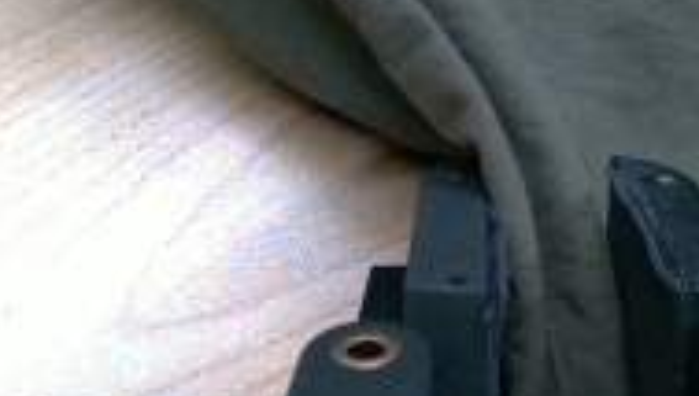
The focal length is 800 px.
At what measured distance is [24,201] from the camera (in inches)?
4.50

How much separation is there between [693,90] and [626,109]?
1.2 centimetres

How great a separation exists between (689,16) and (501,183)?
53 mm

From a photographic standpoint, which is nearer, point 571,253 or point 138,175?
point 571,253

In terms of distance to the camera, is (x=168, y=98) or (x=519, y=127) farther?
(x=168, y=98)

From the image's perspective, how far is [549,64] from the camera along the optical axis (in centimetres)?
11.4

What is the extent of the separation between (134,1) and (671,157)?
0.255 feet

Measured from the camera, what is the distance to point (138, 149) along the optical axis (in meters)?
0.118

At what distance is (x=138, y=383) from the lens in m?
0.107

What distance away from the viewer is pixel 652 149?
0.112 metres

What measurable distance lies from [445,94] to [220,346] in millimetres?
45

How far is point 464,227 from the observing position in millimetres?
83

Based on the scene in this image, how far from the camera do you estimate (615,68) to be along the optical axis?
115mm

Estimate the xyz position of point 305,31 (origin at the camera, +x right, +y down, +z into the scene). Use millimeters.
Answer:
(-5, -21, 100)

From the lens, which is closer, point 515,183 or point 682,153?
point 515,183

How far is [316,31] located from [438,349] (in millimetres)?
45

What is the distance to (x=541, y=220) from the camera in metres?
0.093

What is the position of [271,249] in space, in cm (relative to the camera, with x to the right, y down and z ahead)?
(-1.0, 0.7, 11.5)

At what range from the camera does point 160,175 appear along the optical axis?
117mm

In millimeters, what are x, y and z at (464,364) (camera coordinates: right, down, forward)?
(11, 15, 74)

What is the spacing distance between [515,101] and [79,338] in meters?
0.063
